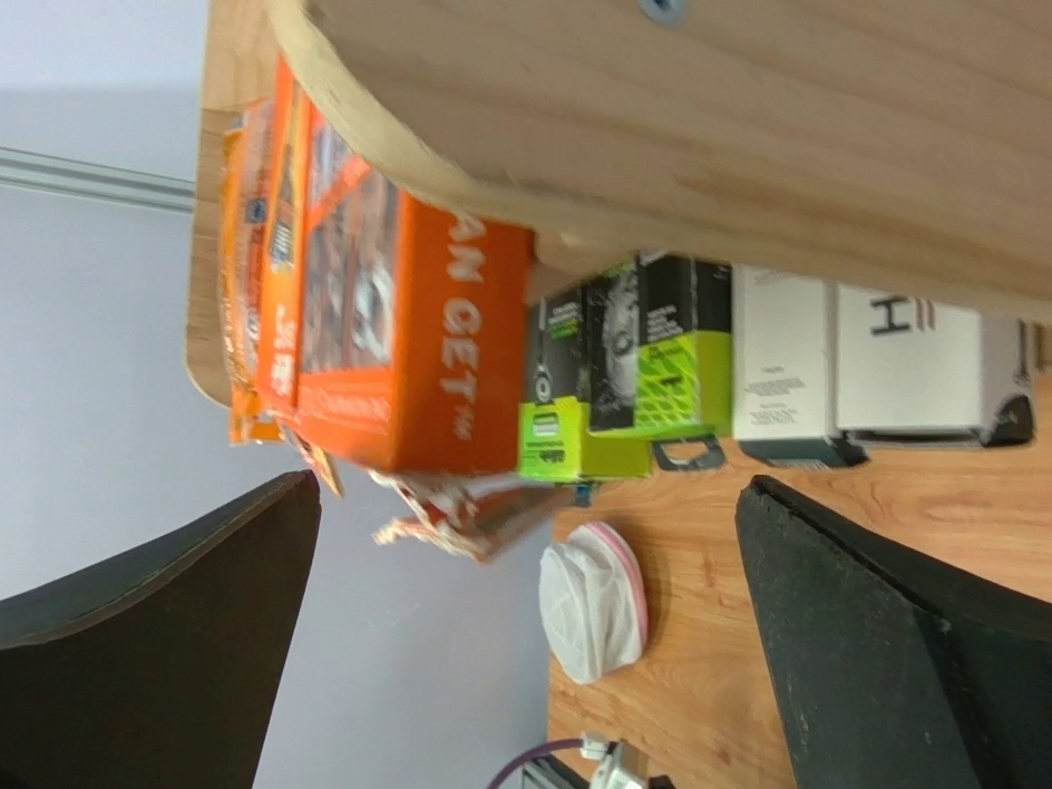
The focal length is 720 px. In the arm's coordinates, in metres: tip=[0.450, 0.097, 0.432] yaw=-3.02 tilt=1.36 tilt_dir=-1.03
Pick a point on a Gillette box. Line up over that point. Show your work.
Gillette box: pixel (655, 302)
Where the gripper would land: right of the picture
Gap right in the picture: about -0.145 m
Gap up in the picture: about 0.113 m
Picture right, in the arm's axes = (cos(yaw), sin(yaw)) = (cos(-3.02), sin(-3.02)) = (-0.993, -0.121)
Picture up, in the arm's axes = (-sin(yaw), cos(yaw)) = (0.121, -0.993)
Move = gap right * picture right + gap up * picture up = -0.145 * (-0.993, -0.121) + 0.113 * (0.121, -0.993) = (0.158, -0.095) m
Goal = tip + move = (0.450, 0.097) + (0.158, -0.095) = (0.608, 0.002) m
Length of the move = sqrt(0.158^2 + (-0.095)^2) = 0.184 m
Lined up before the move (within 0.02 m)? 0.184 >= 0.02, so no
